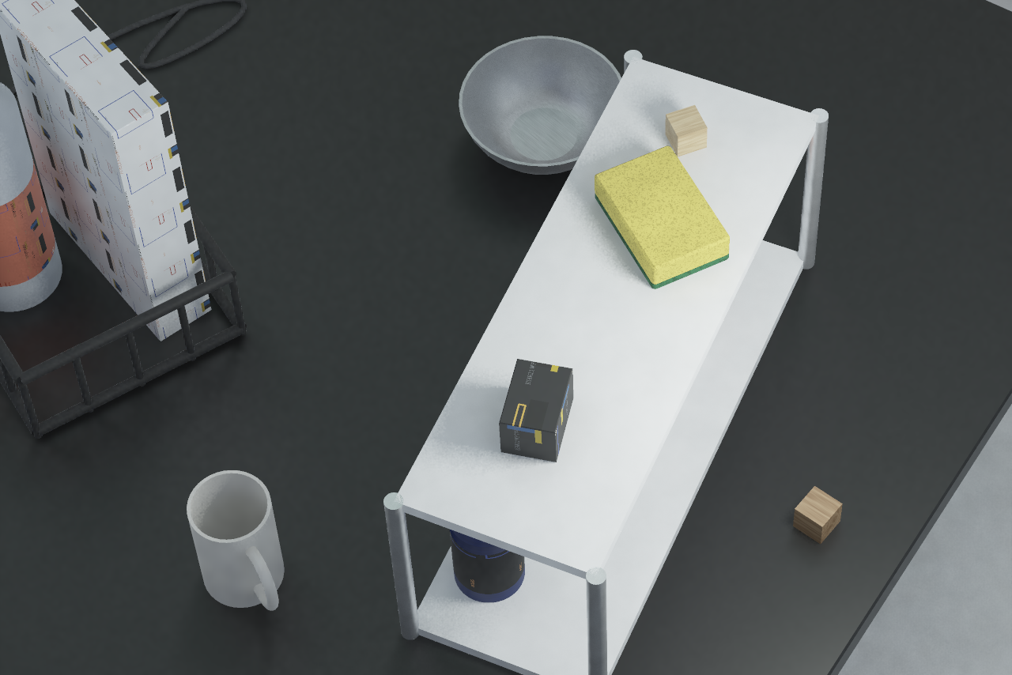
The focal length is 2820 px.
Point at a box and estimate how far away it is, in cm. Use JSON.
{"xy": [536, 410], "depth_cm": 220.5}
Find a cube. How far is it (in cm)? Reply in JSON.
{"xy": [817, 514], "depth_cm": 240.8}
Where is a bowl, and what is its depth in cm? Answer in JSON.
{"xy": [537, 102], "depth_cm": 270.4}
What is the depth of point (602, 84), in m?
2.679
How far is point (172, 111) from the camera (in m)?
2.720
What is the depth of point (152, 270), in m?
2.485
